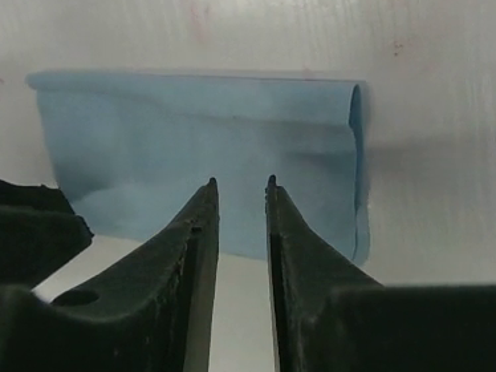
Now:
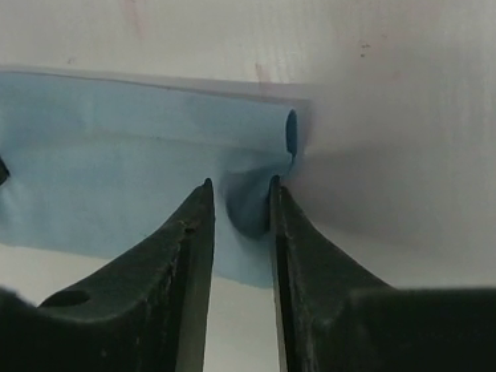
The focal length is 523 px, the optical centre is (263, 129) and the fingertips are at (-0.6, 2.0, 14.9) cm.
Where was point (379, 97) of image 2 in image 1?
[414, 90]
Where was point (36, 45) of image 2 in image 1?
[112, 57]
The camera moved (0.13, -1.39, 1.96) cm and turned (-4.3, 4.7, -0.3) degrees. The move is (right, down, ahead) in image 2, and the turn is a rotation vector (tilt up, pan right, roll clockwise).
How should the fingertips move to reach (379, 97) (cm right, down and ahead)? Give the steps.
Match in image 1: (414, 90)
Lens distortion: small
Without the rotation = (414, 90) rotated by (4.3, -4.7, 0.3) degrees = (370, 52)
Disparity in y = 52 - 97 = -45 px
Pixels from centre = 52 - 129 = -77 px
Depth = (focal length · move down - pixels from centre · move ahead) / disparity = (523 · (-1.39) - (-77) · 1.96) / (-45) = (-726.97 - (-150.92)) / (-45) = -576.05 / (-45) = 12.8 cm
Right of the camera = (x - centre x) · depth / focal length = (379 - 263) · 12.8 / 523 = 2.8 cm
Down from the camera = (y - centre y) · depth / focal length = (97 - 129) · 12.8 / 523 = -0.8 cm
Offset = (right, down, depth) - fingertips = (2.8, -0.8, 12.8) - (-0.6, 2.0, 14.9) = (3.4, -2.8, -2.1) cm
Between the fingers? no
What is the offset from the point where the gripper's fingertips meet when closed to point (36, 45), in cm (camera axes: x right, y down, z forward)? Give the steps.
Match in image 1: (112, 57)
Lens distortion: small
Without the rotation = (112, 57) rotated by (4.3, -4.7, 0.3) degrees = (62, 13)
Disparity in y = 13 - 45 = -32 px
Pixels from centre = 13 - 129 = -116 px
Depth = (focal length · move down - pixels from centre · move ahead) / disparity = (523 · (-1.39) - (-116) · 1.96) / (-32) = (-726.97 - (-227.36)) / (-32) = -499.61 / (-32) = 15.6 cm
Right of the camera = (x - centre x) · depth / focal length = (36 - 263) · 15.6 / 523 = -6.8 cm
Down from the camera = (y - centre y) · depth / focal length = (45 - 129) · 15.6 / 523 = -2.5 cm
Offset = (right, down, depth) - fingertips = (-6.8, -2.5, 15.6) - (-0.6, 2.0, 14.9) = (-6.2, -4.5, 0.7) cm
Between the fingers? no
